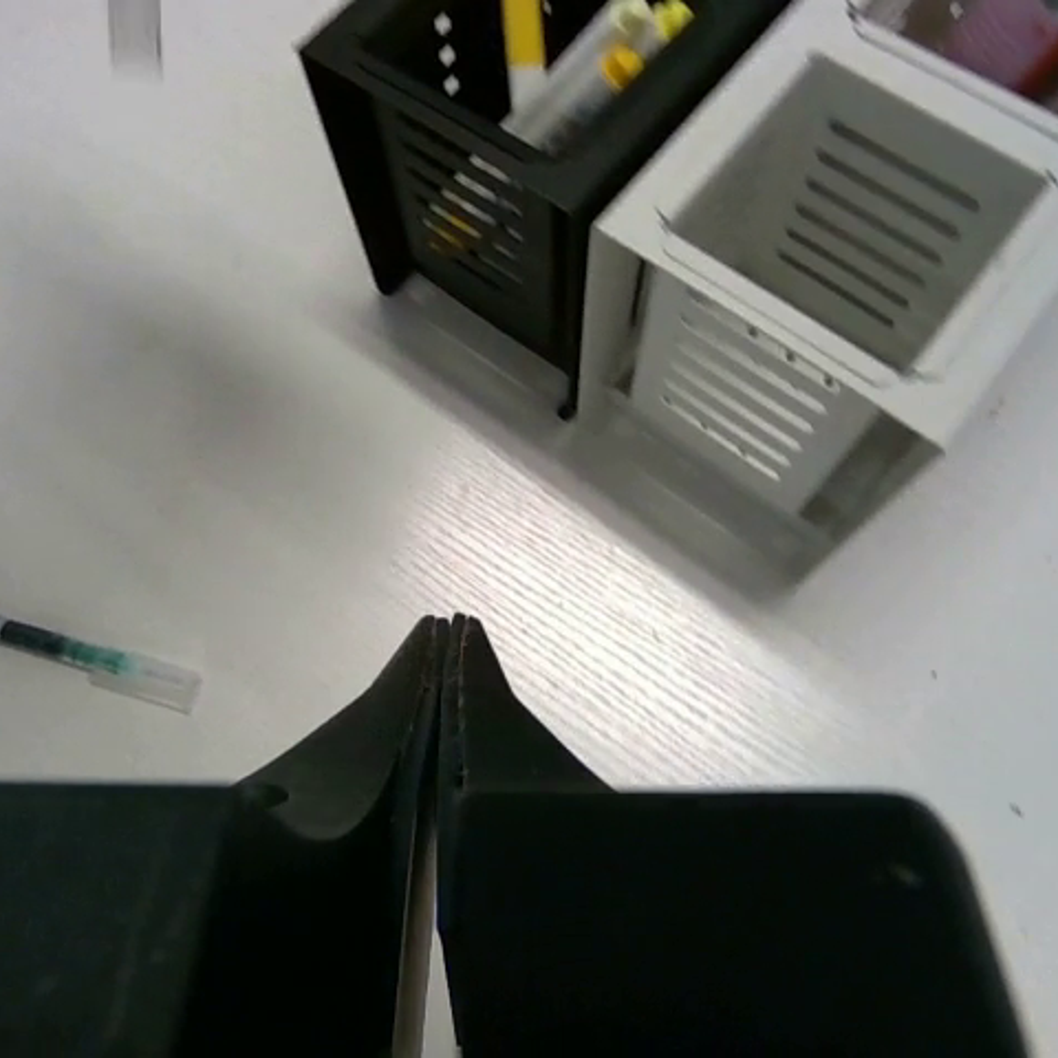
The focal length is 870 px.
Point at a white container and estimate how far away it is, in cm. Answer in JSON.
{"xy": [843, 247], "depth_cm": 29.6}
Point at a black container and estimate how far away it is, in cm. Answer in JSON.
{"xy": [411, 115], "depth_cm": 25.5}
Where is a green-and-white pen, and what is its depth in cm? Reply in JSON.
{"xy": [131, 673], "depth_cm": 33.6}
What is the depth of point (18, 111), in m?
0.434
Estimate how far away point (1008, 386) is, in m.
0.348
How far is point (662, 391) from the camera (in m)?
0.302
